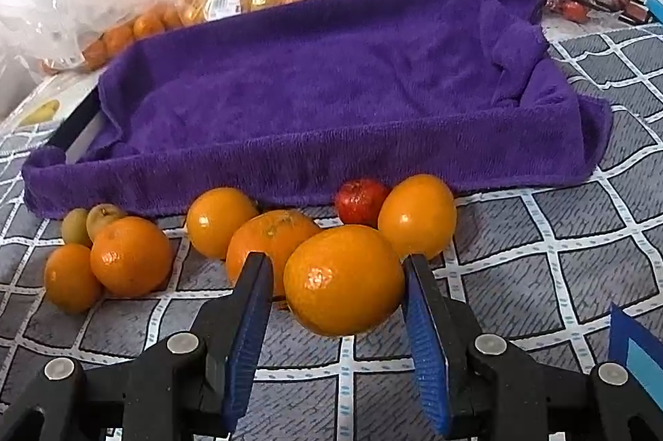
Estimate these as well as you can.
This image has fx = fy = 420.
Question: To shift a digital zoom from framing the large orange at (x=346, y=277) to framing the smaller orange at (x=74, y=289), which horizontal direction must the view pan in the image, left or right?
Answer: left

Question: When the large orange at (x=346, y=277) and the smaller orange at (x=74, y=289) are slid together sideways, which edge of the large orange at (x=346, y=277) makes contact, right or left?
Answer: left

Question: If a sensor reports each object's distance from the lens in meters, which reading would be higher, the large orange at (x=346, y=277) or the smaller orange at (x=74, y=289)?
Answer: the smaller orange

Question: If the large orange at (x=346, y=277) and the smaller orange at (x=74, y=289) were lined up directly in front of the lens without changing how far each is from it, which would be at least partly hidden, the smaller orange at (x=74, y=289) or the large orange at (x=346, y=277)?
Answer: the smaller orange

